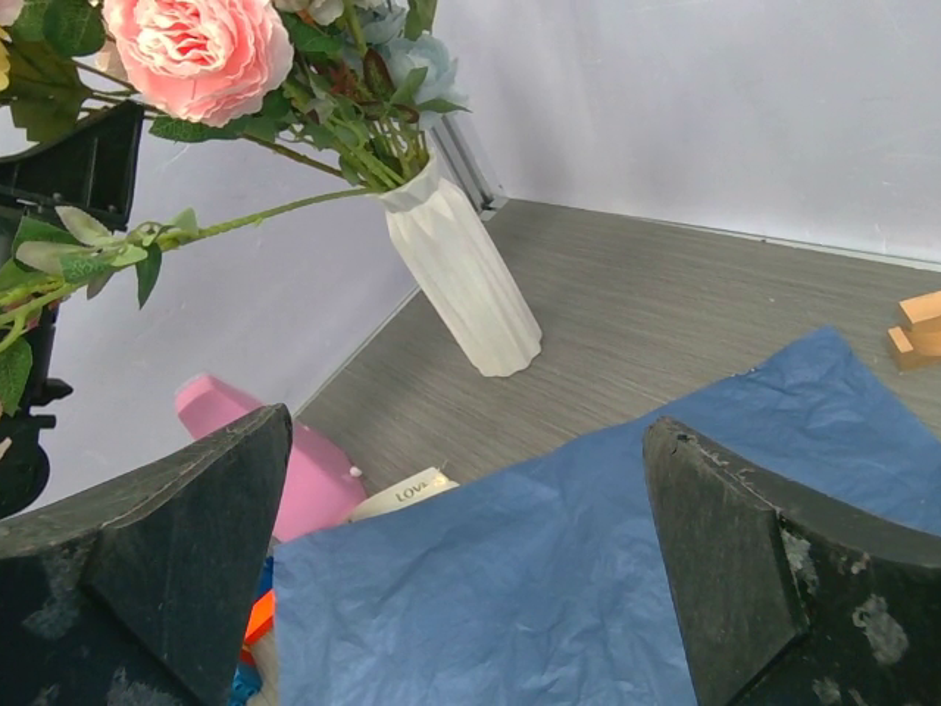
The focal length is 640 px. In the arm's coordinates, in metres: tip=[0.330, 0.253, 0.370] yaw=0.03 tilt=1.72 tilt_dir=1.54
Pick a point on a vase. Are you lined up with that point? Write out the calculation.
Vase: at (438, 234)
Going straight down, the gripper lands: below the picture
Error right in the picture ~ -0.101 m
Error up in the picture ~ 0.382 m
Picture right, in the arm's axes = (cos(yaw), sin(yaw)) = (cos(0.03), sin(0.03)) = (1.000, 0.030)
Picture up, in the arm's axes = (-sin(yaw), cos(yaw)) = (-0.030, 1.000)
Move = error right * picture right + error up * picture up = -0.101 * (1.000, 0.030) + 0.382 * (-0.030, 1.000) = (-0.112, 0.379) m
Target = tip + move = (0.330, 0.253) + (-0.112, 0.379) = (0.218, 0.632) m
Length of the move = sqrt((-0.112)**2 + 0.379**2) = 0.395 m
Lined up (within 0.02 m)? 0.395 >= 0.02, so no
